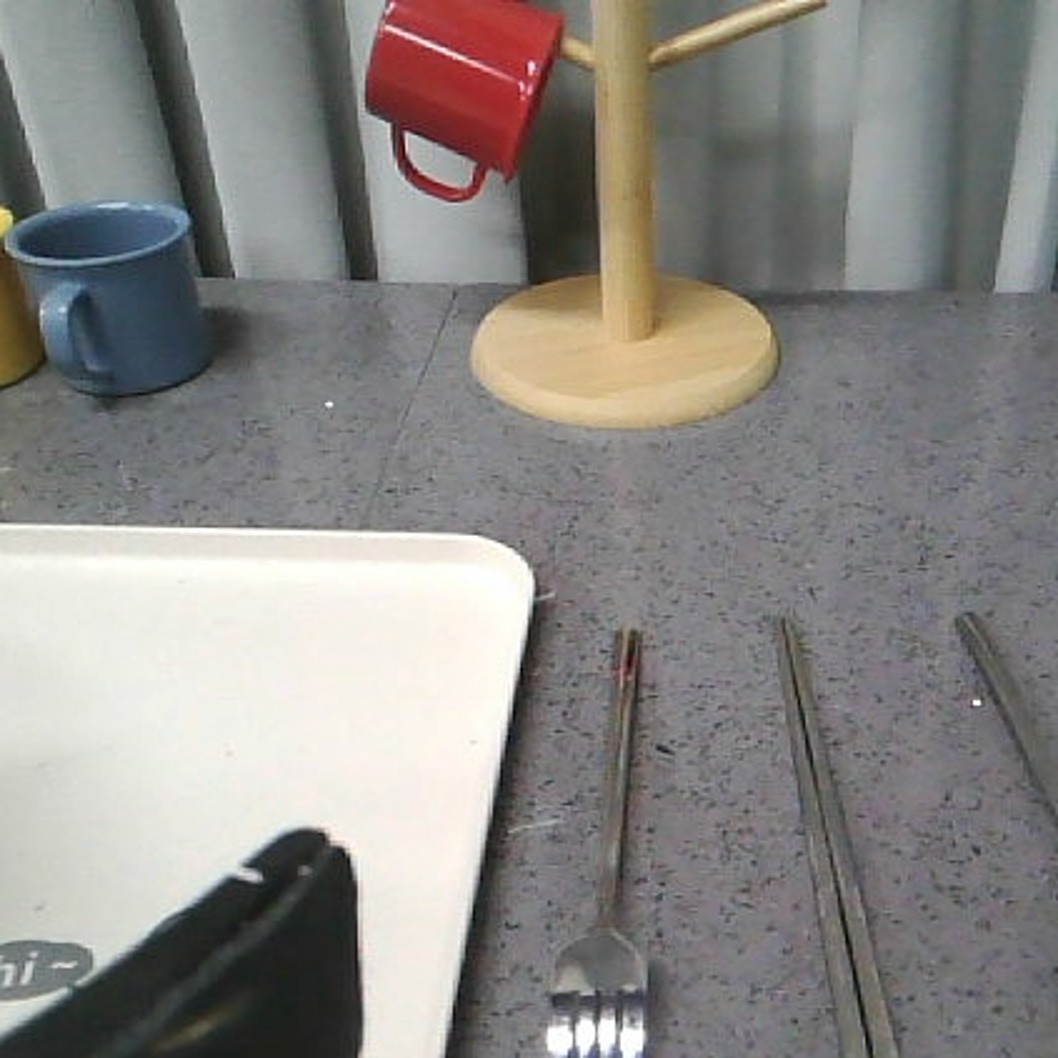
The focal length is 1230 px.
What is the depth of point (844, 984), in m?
0.319
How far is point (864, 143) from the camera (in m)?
0.642
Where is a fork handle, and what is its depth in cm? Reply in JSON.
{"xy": [626, 649], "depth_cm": 42.5}
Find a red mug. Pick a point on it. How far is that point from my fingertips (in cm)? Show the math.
Where the fingertips would meet: pixel (741, 909), depth ≈ 11.7 cm
Red mug: pixel (458, 68), depth ≈ 51.2 cm
Ahead = object depth - fingertip depth = 51.2 - 11.7 = 39.5 cm
Right of the fingertips ≈ -10.7 cm
Down from the fingertips ≈ -23.9 cm
Straight-line distance = √(ahead² + right² + down²) = √(39.5² + (-10.7)² + (-23.9)²) = 47.4 cm
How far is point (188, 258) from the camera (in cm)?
56.4
